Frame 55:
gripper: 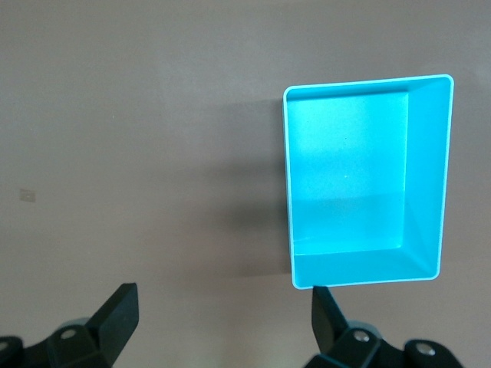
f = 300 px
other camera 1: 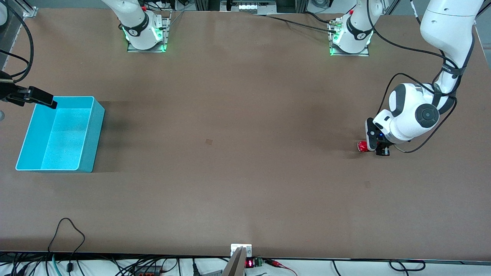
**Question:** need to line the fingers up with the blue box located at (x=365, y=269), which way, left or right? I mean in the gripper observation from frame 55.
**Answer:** right

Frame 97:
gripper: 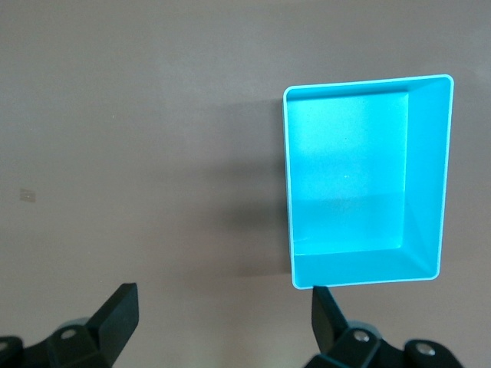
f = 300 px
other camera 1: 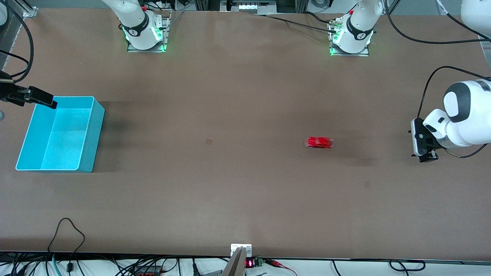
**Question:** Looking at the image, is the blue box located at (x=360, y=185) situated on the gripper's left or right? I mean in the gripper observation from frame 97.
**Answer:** right

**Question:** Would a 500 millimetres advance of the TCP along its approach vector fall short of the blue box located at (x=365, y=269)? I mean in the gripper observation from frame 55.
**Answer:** no

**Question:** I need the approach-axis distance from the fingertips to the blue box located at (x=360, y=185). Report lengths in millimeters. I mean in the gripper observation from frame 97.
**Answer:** 387 millimetres

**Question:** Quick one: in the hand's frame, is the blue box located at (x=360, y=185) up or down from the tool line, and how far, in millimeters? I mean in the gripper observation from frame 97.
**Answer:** 15 millimetres up

